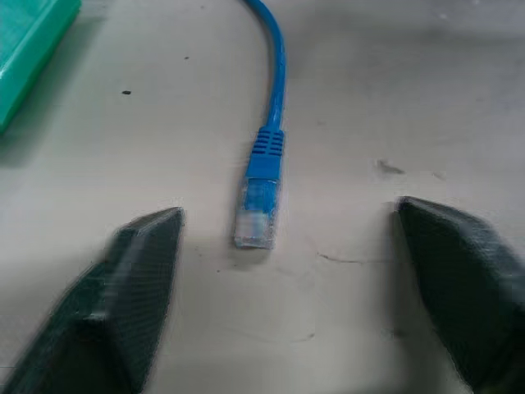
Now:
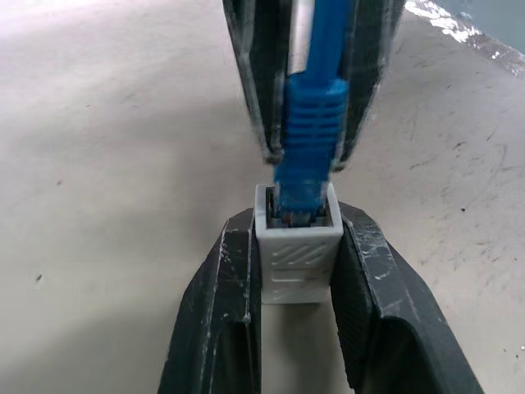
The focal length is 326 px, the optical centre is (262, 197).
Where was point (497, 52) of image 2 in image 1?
out of view
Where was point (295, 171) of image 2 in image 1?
moved
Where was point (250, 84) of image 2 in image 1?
out of view
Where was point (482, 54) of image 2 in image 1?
out of view
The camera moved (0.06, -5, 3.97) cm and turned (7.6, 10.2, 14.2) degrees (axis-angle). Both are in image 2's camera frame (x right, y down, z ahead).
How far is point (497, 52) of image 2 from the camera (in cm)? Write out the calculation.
Same point in image 1: out of view, so can't triangulate
Depth: about 17.1 cm
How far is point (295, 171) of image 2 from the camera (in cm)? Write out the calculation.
Same point in image 1: it moved, so can't triangulate
Depth: about 6.9 cm
